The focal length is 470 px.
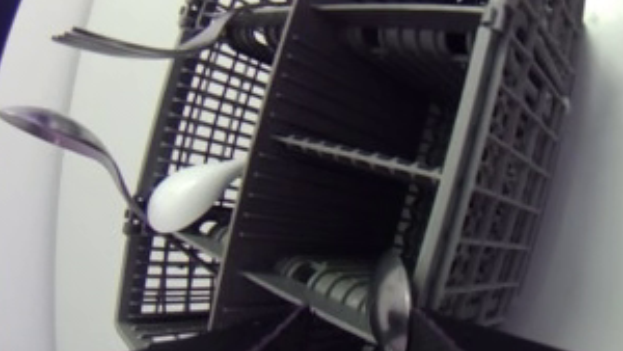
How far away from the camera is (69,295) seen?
0.546 m

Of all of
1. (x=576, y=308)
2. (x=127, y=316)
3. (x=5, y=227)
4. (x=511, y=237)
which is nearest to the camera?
(x=511, y=237)

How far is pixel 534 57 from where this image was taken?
14.0cm

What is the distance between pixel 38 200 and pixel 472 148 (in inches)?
25.82

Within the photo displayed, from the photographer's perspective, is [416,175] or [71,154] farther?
[71,154]

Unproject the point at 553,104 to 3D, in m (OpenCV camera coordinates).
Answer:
(0.096, -0.029, 0.169)

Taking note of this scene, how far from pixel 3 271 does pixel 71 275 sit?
0.121 metres

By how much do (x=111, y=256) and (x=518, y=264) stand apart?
0.424 m

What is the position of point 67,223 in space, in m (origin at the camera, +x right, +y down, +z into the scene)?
(-0.332, 0.060, 0.575)

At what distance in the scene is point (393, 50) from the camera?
0.168 metres

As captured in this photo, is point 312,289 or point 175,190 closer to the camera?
point 312,289

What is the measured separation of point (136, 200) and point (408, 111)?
0.137 metres

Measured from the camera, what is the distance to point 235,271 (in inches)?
6.52

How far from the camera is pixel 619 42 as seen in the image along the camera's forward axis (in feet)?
0.616

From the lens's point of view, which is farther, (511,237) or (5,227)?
(5,227)

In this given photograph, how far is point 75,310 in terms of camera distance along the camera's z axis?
0.528 metres

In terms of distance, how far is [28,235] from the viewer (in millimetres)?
584

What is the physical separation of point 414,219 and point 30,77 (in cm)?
61.9

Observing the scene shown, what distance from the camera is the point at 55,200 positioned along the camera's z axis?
2.046 ft

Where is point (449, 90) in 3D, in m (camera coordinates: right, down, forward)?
(0.060, -0.038, 0.199)

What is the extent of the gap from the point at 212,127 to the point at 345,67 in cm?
7.8

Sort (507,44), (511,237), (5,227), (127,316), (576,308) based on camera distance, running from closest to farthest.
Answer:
(507,44)
(511,237)
(576,308)
(127,316)
(5,227)

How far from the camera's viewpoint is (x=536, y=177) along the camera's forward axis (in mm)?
170
